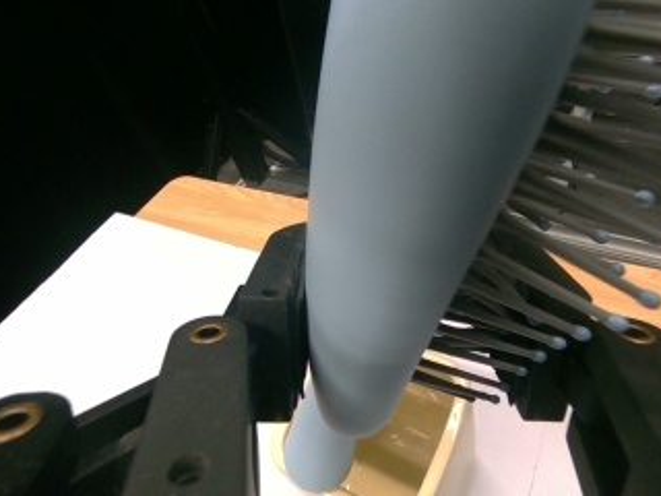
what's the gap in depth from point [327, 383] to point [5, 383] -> 33.9 cm.
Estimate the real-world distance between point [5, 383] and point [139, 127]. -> 104.3 cm.
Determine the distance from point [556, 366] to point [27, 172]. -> 125.2 cm.
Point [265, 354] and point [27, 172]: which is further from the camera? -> Point [27, 172].
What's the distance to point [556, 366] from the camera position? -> 7.8 cm.
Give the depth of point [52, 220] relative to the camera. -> 114.4 cm.
